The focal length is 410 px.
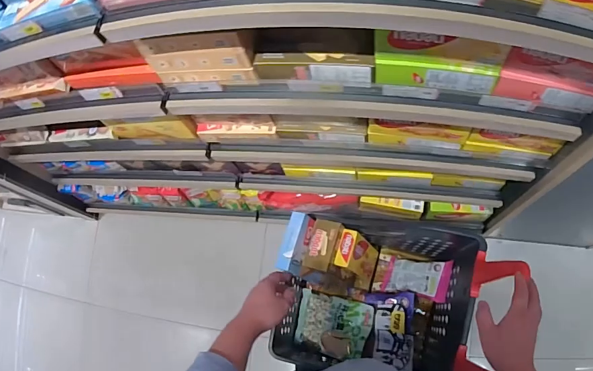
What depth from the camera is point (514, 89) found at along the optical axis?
611 mm

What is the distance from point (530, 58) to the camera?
0.549m

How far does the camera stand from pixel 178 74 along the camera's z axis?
725mm

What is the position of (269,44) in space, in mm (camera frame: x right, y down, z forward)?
(-53, -245, 685)

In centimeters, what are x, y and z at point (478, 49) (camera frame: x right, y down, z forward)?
(26.7, -21.5, 55.8)

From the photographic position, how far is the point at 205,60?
0.677m

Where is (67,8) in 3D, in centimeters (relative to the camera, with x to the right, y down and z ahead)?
(-36.5, -28.0, 52.5)

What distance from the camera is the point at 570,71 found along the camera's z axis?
0.540 metres

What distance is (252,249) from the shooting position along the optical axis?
1.444 metres

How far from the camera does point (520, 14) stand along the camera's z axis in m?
0.424

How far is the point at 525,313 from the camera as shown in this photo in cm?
48.9

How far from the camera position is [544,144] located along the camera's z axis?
746 millimetres
